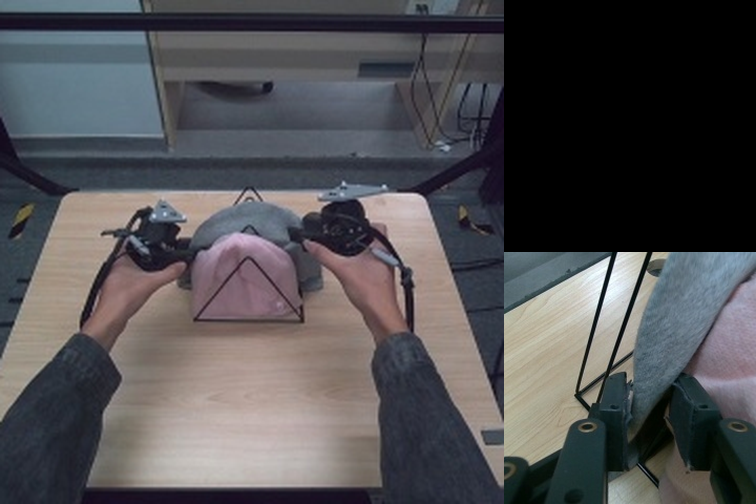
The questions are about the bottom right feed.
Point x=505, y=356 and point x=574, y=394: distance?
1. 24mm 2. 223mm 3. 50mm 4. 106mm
4.
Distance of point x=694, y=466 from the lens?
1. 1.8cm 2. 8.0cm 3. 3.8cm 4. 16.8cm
2.
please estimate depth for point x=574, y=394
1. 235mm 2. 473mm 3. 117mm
1.
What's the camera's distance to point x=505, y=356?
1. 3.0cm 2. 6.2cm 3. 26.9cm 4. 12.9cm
3.
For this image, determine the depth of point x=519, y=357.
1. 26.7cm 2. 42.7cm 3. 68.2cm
1.
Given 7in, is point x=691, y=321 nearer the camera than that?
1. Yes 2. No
1.
